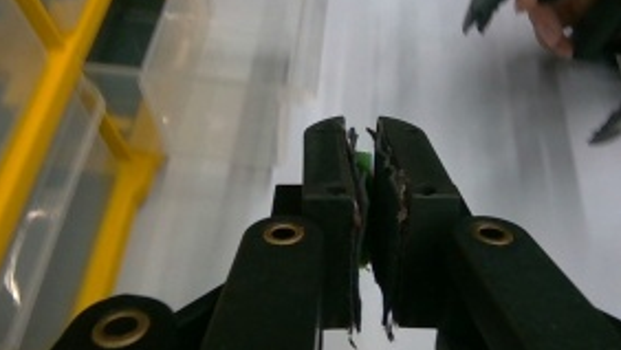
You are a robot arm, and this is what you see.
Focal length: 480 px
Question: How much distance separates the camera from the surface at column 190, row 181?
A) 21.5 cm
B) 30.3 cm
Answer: B

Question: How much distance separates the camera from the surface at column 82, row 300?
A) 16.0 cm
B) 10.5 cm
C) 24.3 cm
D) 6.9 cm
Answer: C

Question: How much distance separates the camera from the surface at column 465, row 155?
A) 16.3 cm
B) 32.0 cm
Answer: B

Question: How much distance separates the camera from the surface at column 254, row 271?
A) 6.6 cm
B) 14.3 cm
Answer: A

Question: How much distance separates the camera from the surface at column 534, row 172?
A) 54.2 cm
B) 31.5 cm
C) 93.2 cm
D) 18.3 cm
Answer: B

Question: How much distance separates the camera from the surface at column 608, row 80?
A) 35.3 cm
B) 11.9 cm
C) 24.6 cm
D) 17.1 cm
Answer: A

